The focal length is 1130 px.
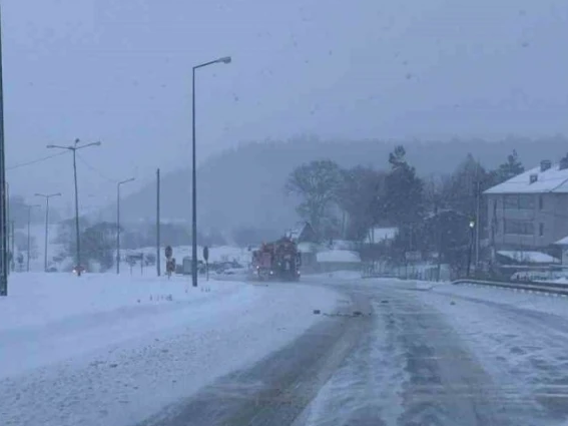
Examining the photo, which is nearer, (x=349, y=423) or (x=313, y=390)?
(x=349, y=423)

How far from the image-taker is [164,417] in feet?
40.4

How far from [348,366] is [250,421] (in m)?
6.32

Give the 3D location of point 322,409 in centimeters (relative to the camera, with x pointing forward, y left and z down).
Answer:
(1306, -43, 223)

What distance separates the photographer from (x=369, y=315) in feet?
115

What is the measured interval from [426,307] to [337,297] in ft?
31.9

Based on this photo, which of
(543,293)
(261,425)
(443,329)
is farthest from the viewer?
(543,293)

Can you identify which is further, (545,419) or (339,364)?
(339,364)

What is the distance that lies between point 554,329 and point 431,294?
2855 cm

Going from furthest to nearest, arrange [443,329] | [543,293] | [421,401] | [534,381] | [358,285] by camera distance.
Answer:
1. [358,285]
2. [543,293]
3. [443,329]
4. [534,381]
5. [421,401]

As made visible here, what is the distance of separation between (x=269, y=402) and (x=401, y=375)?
3729 millimetres

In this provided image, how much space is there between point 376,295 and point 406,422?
42922mm

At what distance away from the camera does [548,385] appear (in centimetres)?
1592

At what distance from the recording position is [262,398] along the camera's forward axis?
1410 centimetres

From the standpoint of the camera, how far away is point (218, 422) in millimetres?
12025

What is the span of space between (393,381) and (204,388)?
275cm

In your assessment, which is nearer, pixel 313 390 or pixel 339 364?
pixel 313 390

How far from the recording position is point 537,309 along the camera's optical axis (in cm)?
4386

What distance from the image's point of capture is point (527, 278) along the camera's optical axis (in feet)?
259

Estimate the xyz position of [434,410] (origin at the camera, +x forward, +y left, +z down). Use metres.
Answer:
(13.11, -1.69, 2.23)

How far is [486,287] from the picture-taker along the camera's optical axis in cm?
6674

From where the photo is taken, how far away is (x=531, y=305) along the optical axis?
154 ft

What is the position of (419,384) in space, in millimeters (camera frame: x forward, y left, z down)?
(15747, -1832, 2332)
